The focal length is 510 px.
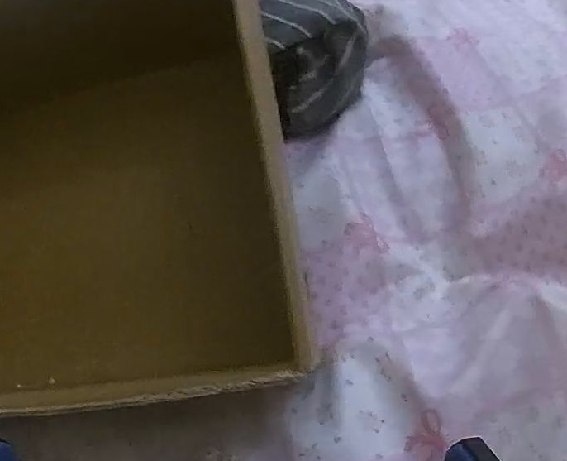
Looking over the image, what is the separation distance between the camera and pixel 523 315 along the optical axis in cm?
19.6

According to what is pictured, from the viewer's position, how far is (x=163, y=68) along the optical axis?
11.15 inches

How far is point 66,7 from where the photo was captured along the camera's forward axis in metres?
0.212

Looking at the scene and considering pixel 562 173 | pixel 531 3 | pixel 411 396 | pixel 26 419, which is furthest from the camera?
pixel 531 3

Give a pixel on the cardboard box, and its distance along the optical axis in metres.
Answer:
(40, 189), 0.277 metres

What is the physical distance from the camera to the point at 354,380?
0.681 feet

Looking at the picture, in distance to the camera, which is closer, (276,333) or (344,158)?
(276,333)

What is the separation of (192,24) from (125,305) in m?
0.152

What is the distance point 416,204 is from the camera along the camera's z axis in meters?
0.276

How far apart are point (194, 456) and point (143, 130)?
0.178m

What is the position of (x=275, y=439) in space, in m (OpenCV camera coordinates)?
(-0.002, 0.085, 0.196)

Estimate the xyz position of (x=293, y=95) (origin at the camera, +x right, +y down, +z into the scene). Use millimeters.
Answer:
(7, -81, 300)

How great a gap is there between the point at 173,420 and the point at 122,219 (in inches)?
4.48

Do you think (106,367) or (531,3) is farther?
(531,3)

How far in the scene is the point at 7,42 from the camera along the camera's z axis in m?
0.223

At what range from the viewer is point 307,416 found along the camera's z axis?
0.199m

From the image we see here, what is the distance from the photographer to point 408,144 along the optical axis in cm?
29.6

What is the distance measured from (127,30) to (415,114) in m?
0.176
